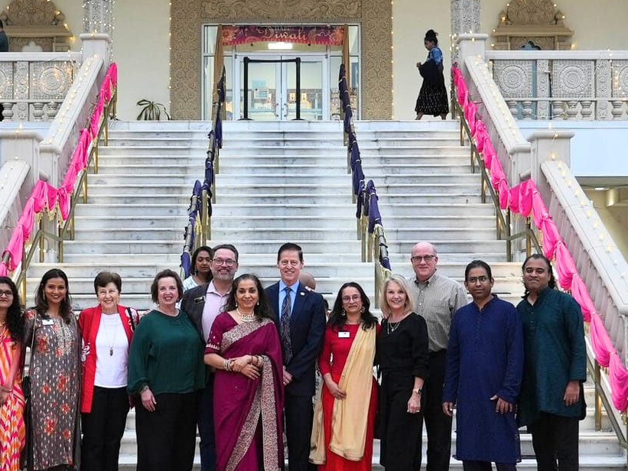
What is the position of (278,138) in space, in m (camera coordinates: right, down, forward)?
(-0.49, -1.31, 17.91)

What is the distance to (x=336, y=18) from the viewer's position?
2479cm

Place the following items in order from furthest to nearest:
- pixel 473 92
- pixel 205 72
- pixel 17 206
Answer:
pixel 205 72
pixel 473 92
pixel 17 206

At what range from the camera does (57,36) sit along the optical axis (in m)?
24.7

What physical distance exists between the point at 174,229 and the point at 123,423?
21.0 ft

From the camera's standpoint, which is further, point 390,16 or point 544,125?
point 390,16

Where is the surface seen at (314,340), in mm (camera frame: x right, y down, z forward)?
(-1, 674, 8450)

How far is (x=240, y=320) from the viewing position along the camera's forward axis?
825 cm

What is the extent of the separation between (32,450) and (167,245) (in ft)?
20.2

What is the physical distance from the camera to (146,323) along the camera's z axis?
8.32 meters

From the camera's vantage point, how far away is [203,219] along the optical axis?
14.5 metres

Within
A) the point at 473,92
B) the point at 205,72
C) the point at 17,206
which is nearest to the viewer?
the point at 17,206

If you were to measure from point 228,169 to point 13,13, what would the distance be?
9855mm

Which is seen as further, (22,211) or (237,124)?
(237,124)

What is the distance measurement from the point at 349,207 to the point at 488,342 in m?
7.47

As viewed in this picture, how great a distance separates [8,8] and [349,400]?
18316 mm

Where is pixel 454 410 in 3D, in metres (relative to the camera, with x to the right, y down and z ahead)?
(0.91, 1.14, 8.58)

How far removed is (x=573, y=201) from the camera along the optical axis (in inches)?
483

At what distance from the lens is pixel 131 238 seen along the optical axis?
14683 mm

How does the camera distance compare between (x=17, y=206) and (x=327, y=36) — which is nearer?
(x=17, y=206)

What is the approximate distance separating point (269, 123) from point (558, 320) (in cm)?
1083

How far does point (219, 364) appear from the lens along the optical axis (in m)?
8.12

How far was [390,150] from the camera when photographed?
17288 mm
